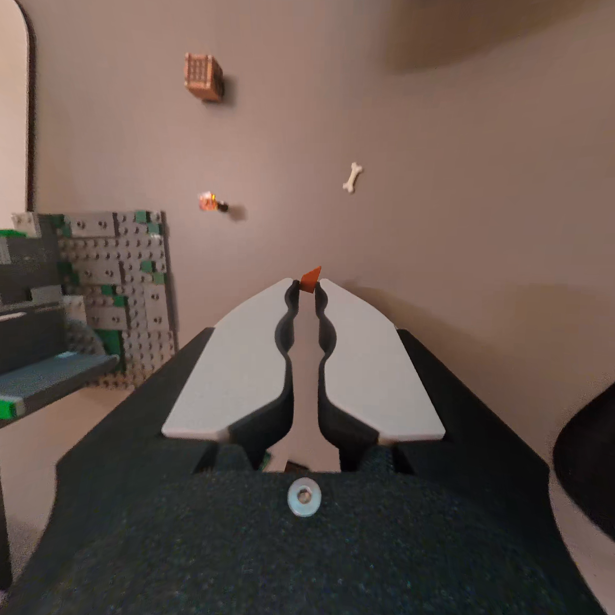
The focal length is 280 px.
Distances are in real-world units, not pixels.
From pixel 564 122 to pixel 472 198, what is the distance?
0.178ft

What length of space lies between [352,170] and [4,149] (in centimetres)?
23.5

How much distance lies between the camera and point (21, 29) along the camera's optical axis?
17.2 cm

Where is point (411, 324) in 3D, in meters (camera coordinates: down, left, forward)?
(0.010, -0.065, 0.175)

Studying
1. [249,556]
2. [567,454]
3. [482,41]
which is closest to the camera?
[249,556]

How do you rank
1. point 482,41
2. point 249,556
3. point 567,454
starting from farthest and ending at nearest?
point 567,454 → point 482,41 → point 249,556

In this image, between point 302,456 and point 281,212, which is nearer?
point 281,212

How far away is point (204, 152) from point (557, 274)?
219 mm

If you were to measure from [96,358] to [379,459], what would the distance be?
21.2 cm

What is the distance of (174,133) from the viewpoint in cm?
17.5

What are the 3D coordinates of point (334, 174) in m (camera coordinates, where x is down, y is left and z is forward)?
(-0.079, -0.016, 0.165)

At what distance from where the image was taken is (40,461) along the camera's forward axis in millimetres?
246

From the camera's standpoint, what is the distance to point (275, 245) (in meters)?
0.179

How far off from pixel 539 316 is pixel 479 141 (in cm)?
10.4

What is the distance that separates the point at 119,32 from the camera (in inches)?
6.60

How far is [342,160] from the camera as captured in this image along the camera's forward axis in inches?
6.40

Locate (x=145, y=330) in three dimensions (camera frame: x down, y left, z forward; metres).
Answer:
(0.016, 0.115, 0.202)

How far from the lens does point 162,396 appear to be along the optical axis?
0.234ft

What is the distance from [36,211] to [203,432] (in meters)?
0.238

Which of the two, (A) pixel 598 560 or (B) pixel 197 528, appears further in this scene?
(A) pixel 598 560

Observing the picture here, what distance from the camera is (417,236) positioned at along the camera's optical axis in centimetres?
16.4

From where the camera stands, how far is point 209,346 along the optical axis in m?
0.087

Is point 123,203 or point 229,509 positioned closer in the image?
point 229,509
